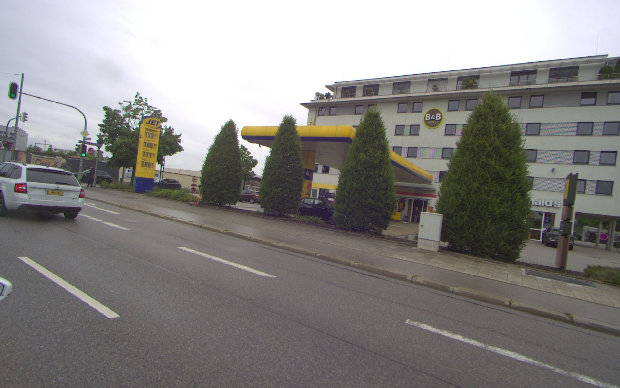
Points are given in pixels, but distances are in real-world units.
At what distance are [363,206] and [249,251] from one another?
703 centimetres

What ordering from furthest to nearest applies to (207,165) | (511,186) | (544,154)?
(544,154) → (207,165) → (511,186)

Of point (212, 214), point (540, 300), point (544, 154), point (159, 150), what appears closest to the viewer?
point (540, 300)

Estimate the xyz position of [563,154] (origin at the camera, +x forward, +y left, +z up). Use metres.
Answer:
(31.62, -24.96, 4.60)

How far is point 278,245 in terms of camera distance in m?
10.1

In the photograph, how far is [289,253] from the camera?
30.1 ft

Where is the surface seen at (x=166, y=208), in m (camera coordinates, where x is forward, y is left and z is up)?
(16.58, 7.57, -0.29)

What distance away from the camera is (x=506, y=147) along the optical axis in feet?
38.4

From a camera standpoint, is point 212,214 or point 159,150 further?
point 159,150

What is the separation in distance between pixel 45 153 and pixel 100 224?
118 feet

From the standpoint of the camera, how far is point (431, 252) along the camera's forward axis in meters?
11.8

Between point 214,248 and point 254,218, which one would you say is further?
point 254,218

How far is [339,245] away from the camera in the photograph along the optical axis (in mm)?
11147

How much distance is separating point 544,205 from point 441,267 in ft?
99.0

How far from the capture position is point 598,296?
799 centimetres

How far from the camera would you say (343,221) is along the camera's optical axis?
48.9ft

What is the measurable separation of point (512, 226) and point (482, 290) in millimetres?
5184

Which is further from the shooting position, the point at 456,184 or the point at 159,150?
the point at 159,150

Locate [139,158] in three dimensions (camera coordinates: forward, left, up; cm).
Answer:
(2494, 1342, 334)

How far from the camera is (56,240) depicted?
6726 millimetres

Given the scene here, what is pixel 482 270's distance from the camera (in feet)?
31.1

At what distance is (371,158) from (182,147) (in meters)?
21.9

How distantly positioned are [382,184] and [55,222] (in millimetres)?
11635
